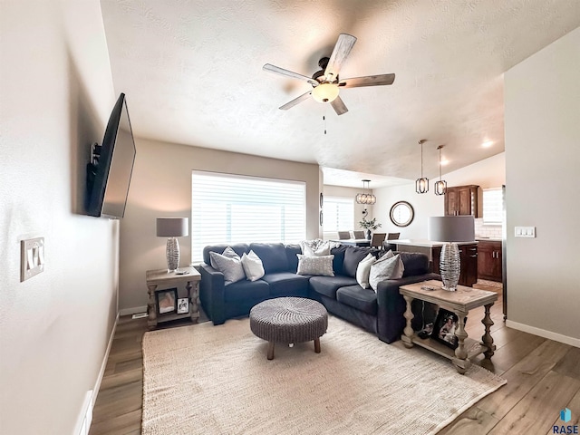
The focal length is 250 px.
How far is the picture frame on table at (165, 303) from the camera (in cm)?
324.4
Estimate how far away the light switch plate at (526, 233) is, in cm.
297.1
